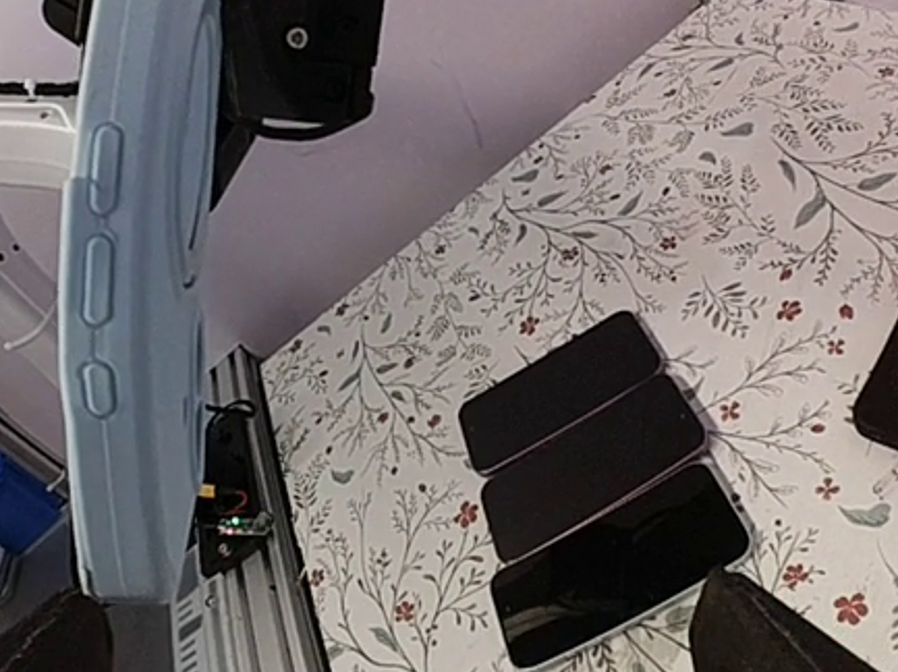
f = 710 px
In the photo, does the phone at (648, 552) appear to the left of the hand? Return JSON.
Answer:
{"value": false}
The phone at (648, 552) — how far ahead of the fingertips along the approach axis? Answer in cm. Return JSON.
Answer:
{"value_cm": 18.3}
